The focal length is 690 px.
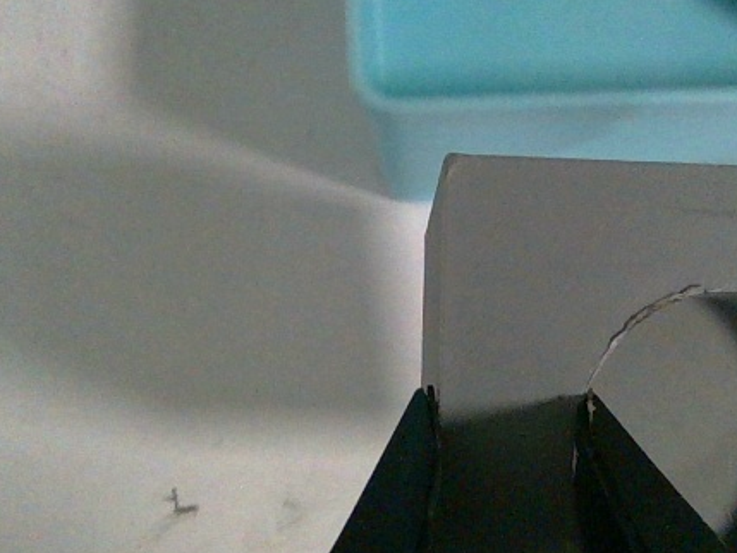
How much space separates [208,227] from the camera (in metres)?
0.284

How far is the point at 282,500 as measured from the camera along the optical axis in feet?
0.842

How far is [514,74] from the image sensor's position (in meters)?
0.294

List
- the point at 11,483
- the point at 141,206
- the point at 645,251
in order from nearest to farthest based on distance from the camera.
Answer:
the point at 645,251
the point at 11,483
the point at 141,206

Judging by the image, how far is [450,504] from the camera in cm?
9.4

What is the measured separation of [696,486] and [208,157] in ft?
0.773

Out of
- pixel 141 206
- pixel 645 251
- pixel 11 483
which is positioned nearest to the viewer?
pixel 645 251

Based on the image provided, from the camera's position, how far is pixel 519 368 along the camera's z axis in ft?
0.320

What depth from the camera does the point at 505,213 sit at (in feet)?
0.341

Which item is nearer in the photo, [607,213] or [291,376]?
[607,213]

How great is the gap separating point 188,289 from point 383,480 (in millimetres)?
212

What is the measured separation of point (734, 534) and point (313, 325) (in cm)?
18.7

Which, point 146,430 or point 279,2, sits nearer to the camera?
point 146,430

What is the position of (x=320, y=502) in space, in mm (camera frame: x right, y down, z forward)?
(-17, 83, 256)

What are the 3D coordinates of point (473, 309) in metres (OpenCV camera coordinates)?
(0.015, 0.005, 0.100)

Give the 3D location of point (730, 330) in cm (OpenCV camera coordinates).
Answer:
(6.1, 0.9, 11.0)

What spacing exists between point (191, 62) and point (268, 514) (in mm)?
190

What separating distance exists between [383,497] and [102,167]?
0.252m

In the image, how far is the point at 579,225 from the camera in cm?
10.3

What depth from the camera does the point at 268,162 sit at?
0.291 m

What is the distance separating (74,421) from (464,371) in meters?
0.212

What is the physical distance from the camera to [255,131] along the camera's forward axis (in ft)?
0.965

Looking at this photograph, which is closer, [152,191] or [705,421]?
[705,421]
